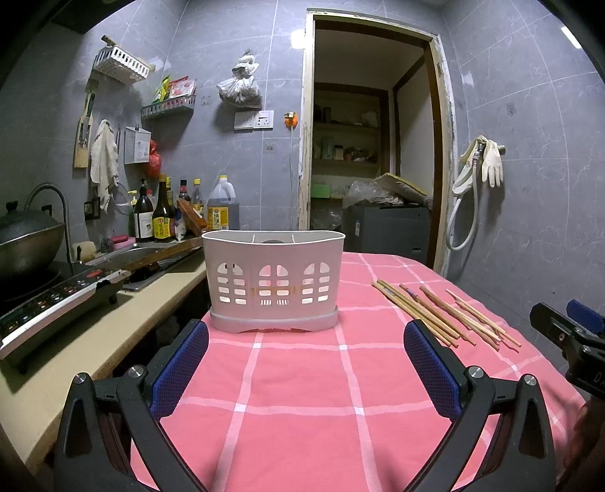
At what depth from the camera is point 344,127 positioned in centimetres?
201.9

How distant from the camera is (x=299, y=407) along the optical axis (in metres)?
0.17

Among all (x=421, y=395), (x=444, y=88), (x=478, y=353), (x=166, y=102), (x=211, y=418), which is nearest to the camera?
(x=211, y=418)

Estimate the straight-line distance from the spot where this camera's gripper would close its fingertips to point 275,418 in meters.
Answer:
0.11

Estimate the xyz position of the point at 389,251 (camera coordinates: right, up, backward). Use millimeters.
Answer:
(537, 28, -1383)

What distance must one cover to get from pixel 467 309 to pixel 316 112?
223.5cm

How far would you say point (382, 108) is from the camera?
74.07 inches

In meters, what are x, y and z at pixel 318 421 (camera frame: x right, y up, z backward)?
(0.012, -0.140, -0.160)

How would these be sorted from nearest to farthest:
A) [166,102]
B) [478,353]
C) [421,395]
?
1. [421,395]
2. [478,353]
3. [166,102]

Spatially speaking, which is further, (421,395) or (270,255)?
(270,255)

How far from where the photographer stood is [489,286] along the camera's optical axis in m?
0.78

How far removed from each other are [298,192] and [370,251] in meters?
0.65

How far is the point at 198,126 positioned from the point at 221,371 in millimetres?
1029

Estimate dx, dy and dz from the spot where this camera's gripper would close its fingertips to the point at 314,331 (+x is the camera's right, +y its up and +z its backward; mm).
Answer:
(15, -68, -174)

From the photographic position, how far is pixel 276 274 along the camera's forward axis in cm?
27.6

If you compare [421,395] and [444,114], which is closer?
[421,395]

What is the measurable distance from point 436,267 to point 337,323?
3.204ft

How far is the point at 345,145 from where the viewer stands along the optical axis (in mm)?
2083

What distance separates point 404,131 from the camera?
1.71m

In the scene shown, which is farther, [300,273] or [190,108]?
[190,108]

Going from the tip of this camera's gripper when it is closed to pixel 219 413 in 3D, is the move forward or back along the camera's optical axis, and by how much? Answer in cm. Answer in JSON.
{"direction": "forward", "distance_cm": 2.6}

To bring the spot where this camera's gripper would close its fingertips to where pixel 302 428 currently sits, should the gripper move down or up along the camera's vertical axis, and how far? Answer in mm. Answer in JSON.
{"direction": "down", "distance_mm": 106}

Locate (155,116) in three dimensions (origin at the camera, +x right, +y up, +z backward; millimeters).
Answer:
(-689, 645, -772)

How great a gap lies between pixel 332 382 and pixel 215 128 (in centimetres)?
103.7

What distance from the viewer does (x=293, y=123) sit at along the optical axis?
0.85 metres

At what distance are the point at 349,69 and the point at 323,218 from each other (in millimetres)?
1569

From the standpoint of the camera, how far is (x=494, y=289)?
2.434ft
